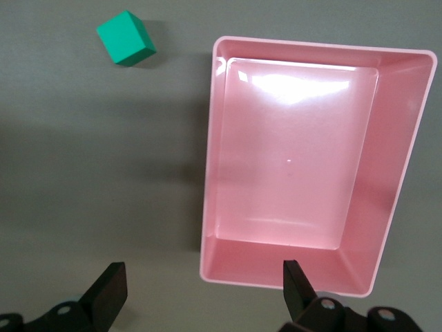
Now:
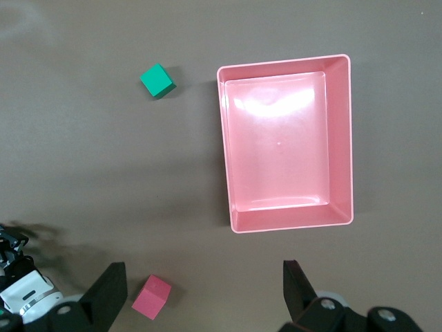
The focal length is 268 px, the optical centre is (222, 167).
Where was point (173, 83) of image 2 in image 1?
[148, 47]
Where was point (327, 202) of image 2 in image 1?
[337, 246]
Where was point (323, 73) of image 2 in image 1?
[376, 72]
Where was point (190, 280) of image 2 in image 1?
[144, 305]
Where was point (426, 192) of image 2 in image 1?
out of view
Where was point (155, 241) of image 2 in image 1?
[104, 253]
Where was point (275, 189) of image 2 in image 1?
[272, 219]
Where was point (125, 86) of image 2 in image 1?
[80, 39]
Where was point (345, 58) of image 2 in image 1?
[430, 58]
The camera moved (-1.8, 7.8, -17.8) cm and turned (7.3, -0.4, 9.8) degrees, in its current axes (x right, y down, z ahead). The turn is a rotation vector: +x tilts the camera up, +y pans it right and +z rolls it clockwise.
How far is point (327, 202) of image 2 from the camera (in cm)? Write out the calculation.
Same point in image 1: (337, 246)
Lens distortion: small
Without the rotation = (337, 246) rotated by (-7.3, 0.4, -9.8) degrees = (359, 263)
Shift in y = 263 − 202 = 61 px
Pixels from centre = 263 − 167 = 96 px
Depth = (focal length × move down − pixels from centre × move ahead) ÷ shift = (268 × 7.8 − 96 × (-17.8)) ÷ 61 = (2090.4 − (-1708.8)) ÷ 61 = 3799.2 ÷ 61 = 62.3 cm
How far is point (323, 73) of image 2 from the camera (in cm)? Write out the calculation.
Same point in image 1: (376, 72)
Lens distortion: small
Without the rotation = (376, 72) rotated by (-7.3, 0.4, -9.8) degrees = (357, 85)
Shift in x = 357 − 323 = 34 px
Pixels from centre = 357 − 222 = 135 px
Depth = (focal length × move right − pixels from centre × move ahead) ÷ shift = (268 × (-1.8) − 135 × (-17.8)) ÷ 34 = (-482.4 − (-2403)) ÷ 34 = 1920.6 ÷ 34 = 56.5 cm
